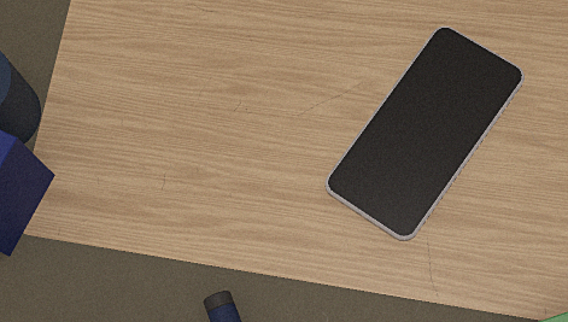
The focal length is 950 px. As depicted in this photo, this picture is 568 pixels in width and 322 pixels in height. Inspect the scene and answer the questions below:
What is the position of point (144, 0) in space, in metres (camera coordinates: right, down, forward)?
(-0.101, -0.116, 0.685)

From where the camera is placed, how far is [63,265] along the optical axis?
62.9 cm

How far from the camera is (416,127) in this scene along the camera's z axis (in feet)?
2.082

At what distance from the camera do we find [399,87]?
64.4 cm

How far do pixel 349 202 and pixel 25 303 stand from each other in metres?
0.226

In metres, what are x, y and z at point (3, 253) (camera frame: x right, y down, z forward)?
(-0.192, 0.063, 0.634)

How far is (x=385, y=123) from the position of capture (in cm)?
63.7

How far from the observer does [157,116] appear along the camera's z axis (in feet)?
2.157

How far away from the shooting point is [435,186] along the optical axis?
2.040 ft

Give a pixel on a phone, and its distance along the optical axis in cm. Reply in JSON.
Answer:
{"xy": [423, 133], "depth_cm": 63.3}

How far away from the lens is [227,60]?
66.7 cm

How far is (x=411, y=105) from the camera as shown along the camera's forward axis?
639 millimetres
